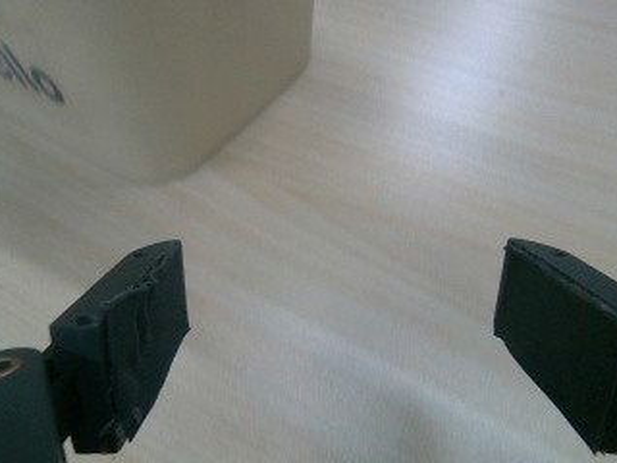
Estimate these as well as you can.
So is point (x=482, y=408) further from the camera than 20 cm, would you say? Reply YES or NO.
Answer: NO
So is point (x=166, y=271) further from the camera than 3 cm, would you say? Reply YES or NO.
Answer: YES
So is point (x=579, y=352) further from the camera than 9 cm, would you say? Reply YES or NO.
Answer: NO
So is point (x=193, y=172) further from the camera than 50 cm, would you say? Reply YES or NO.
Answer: NO
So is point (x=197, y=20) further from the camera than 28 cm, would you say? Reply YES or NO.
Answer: NO
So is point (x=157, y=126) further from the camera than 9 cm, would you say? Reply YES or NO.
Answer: YES
